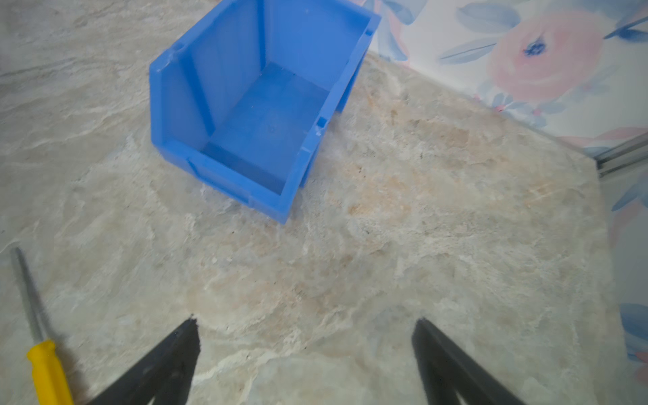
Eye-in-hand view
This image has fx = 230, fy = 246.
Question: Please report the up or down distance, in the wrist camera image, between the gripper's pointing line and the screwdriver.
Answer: 119 millimeters down

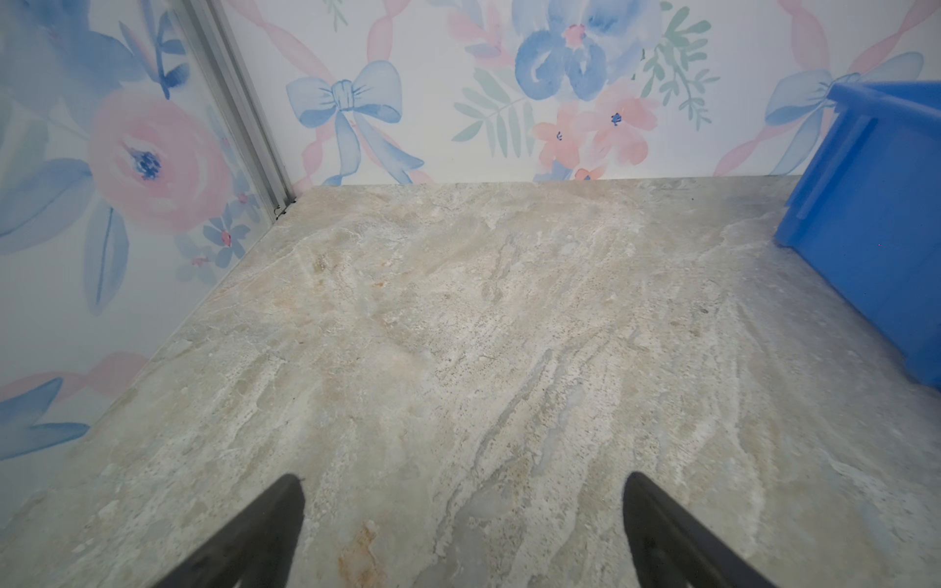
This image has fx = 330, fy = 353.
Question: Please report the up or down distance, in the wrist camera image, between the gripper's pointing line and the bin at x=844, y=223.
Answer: 25 millimeters up

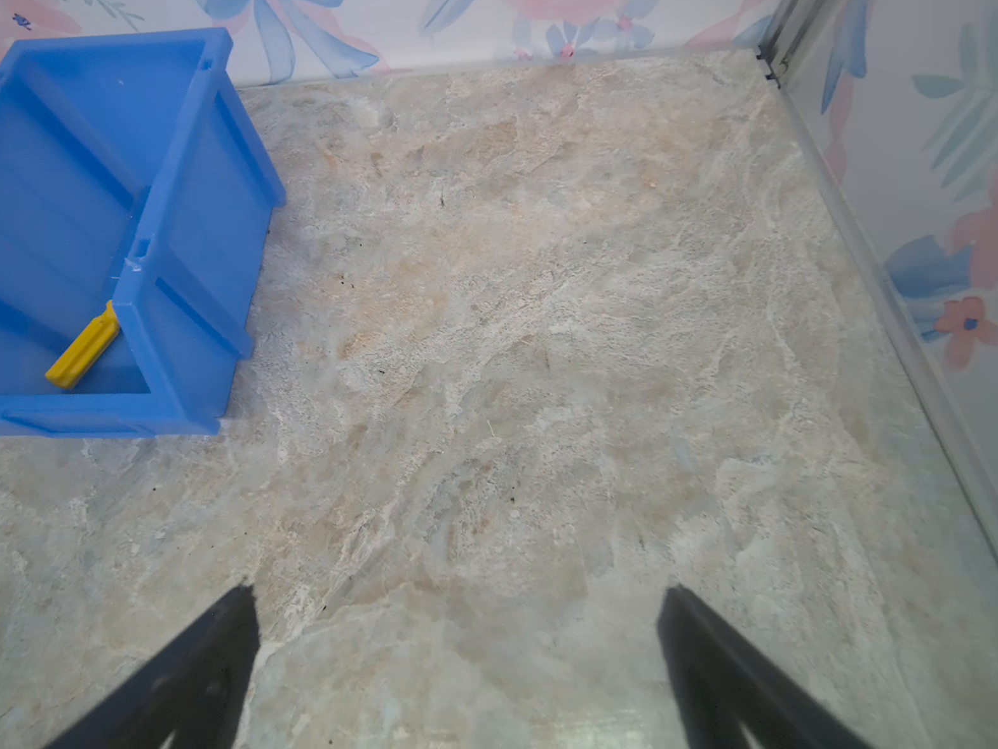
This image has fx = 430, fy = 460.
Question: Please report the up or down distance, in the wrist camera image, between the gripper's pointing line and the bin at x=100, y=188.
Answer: 55 millimeters up

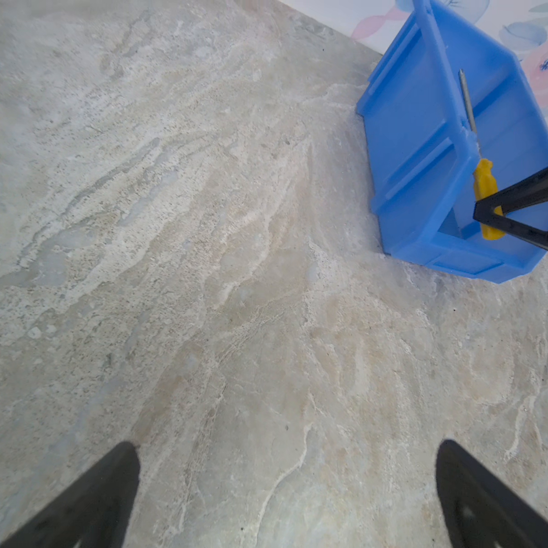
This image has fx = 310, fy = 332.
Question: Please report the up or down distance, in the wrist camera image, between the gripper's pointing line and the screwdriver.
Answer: 34 millimeters up

